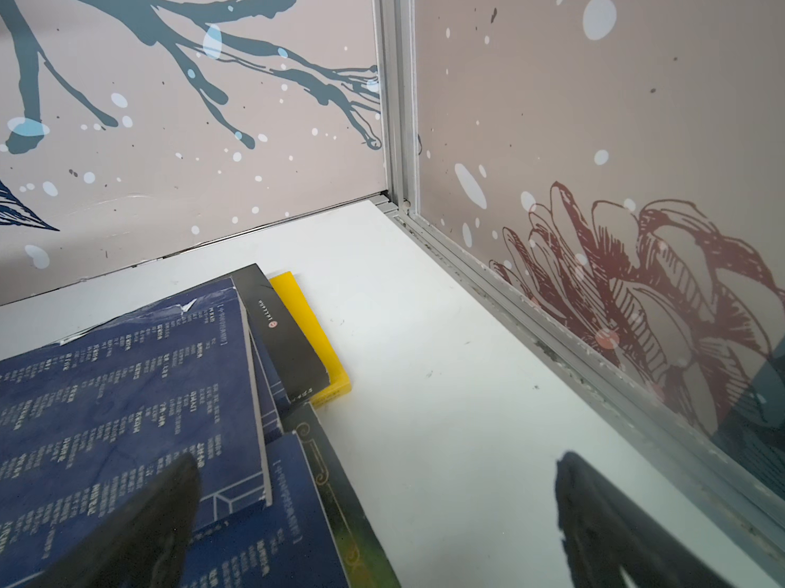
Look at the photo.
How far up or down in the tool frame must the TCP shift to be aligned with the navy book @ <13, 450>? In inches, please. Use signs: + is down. +2.1
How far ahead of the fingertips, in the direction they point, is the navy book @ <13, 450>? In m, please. 0.046
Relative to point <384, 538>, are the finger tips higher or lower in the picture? higher
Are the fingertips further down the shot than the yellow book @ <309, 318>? yes
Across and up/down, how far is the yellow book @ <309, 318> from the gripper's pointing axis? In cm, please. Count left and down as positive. [+6.0, +8.1]
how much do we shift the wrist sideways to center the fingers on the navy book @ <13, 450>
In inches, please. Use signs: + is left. +6.6
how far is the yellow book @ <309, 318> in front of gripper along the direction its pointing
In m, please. 0.185
